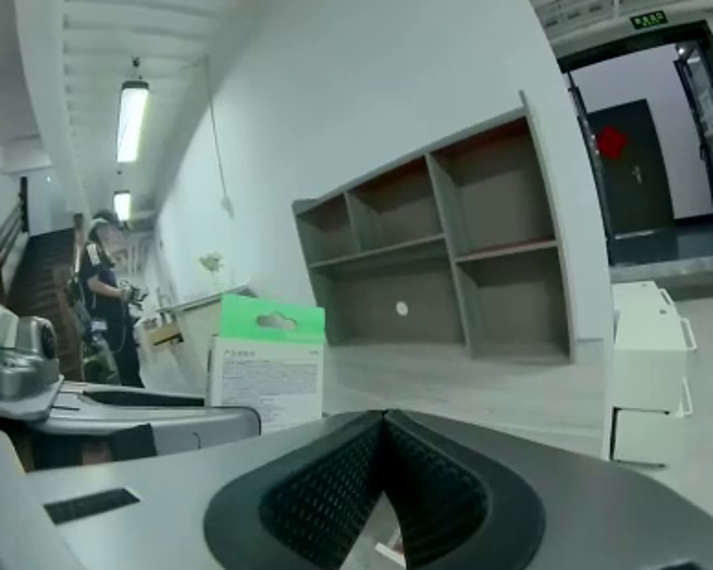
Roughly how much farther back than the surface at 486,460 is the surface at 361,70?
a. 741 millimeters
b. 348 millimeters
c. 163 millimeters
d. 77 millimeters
a

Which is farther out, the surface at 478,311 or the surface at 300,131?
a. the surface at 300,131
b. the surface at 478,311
a

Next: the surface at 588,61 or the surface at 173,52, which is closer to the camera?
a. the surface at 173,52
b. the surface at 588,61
a

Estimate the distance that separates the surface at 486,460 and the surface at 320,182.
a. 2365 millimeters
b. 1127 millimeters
b

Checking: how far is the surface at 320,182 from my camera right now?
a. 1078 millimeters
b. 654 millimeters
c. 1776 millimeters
a

